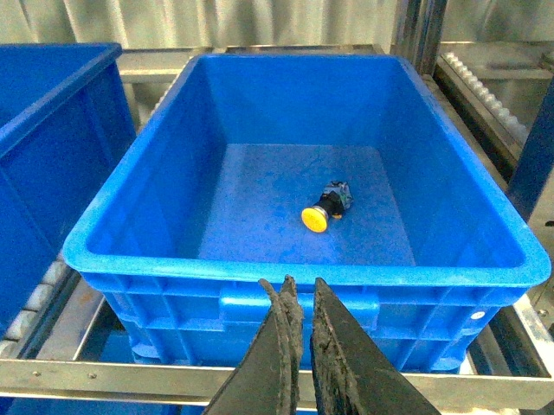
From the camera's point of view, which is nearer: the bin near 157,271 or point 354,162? That's the bin near 157,271.
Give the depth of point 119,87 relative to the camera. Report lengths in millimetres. Looks like 584 mm.
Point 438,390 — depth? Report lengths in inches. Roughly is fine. Roughly 12 in from the viewpoint.
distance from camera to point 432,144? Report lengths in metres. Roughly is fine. Around 0.40 m.
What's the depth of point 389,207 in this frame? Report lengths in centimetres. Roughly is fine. Somewhere near 52 cm.
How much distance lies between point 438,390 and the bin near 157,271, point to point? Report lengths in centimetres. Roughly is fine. About 27 cm.
